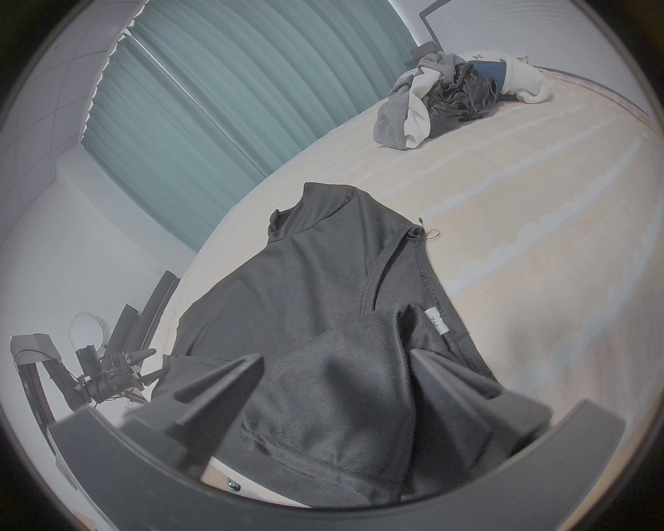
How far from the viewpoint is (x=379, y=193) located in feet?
0.755

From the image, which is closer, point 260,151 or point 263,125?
point 263,125

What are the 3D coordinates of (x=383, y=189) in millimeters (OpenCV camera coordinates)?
(71, -105, 231)

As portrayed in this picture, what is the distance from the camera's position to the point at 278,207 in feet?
1.530

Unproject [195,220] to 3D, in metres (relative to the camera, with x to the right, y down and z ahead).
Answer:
(-1.724, -0.576, 1.901)

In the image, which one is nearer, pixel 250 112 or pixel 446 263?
pixel 446 263

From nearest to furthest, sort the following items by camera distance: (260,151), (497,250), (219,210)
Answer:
1. (497,250)
2. (260,151)
3. (219,210)

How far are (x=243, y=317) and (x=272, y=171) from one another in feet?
5.522

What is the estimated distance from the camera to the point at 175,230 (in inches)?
78.02

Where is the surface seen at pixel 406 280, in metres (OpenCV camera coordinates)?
(0.059, 0.012, 0.135)

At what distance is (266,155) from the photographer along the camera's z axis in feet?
4.681

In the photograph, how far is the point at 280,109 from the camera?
115.0cm

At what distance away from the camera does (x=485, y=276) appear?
100 mm

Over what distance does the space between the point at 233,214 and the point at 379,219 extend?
1064 mm

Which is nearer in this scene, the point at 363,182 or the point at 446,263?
the point at 446,263

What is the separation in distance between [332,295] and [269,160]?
1.734 m

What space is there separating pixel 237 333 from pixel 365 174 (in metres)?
0.322

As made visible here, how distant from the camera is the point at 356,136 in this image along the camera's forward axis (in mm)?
508

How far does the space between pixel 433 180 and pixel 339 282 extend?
0.543 feet

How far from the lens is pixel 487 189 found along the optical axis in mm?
133

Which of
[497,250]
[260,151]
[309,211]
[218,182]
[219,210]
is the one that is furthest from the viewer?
[219,210]

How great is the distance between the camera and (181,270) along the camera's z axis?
2.032 metres

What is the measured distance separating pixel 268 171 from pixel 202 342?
1.680 meters
